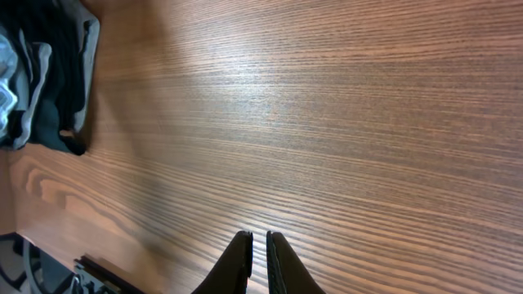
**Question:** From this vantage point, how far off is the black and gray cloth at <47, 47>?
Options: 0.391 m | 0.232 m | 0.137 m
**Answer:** 0.391 m

